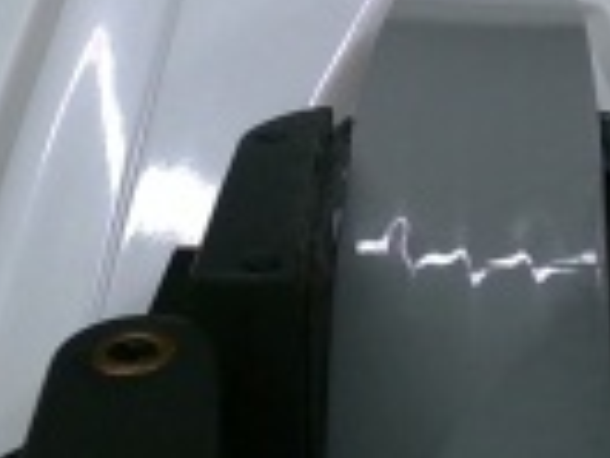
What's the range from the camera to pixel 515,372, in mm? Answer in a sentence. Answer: In this image, the depth of pixel 515,372 is roughly 88 millimeters.
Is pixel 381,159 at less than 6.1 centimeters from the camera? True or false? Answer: false
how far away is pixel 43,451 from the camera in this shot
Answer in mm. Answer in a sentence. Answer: From where the picture was taken, pixel 43,451 is about 64 millimeters away.
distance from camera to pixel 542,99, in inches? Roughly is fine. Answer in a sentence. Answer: From the viewpoint of this photo, pixel 542,99 is 4 inches away.
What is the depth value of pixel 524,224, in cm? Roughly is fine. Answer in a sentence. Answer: Pixel 524,224 sits 9 centimeters from the camera.
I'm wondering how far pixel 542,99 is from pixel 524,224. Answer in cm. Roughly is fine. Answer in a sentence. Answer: Going straight from pixel 524,224 to pixel 542,99 covers 2 centimeters.
